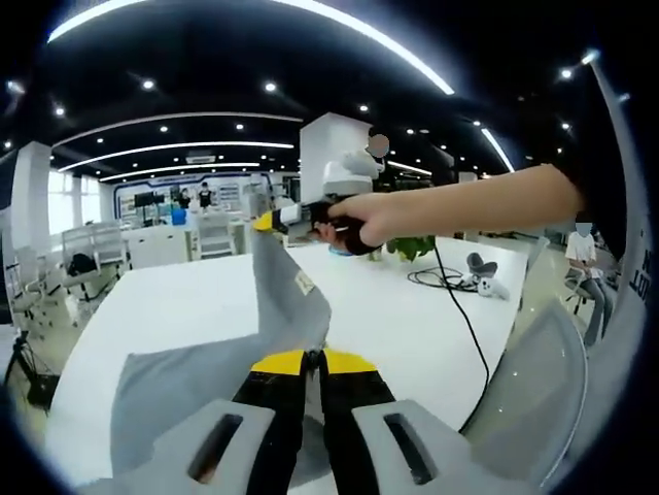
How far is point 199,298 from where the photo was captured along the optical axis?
2.040 feet

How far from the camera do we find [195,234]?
2467mm

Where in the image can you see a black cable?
(466, 319)

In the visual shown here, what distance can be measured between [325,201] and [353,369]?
227 millimetres

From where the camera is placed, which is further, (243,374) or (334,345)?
(334,345)

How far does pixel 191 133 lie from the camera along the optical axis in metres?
3.730

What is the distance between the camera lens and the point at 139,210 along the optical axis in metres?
3.884

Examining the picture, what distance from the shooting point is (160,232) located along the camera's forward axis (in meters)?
2.256

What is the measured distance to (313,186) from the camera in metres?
3.758

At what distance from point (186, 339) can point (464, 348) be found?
64.0 cm

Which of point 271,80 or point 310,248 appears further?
point 271,80

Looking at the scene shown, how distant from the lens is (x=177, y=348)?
36.7 centimetres

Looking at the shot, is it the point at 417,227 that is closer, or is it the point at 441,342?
the point at 417,227

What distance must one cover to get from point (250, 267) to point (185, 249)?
2032mm

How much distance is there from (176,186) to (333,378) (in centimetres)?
638.7

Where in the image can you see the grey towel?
(283, 304)

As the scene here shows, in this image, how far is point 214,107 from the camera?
2.948 m

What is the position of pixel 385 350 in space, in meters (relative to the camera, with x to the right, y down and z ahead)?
(0.128, 0.210, 0.414)

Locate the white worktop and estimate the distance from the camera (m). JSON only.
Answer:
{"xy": [175, 299], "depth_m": 0.589}

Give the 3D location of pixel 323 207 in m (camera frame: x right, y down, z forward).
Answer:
(-0.001, -0.055, 0.281)
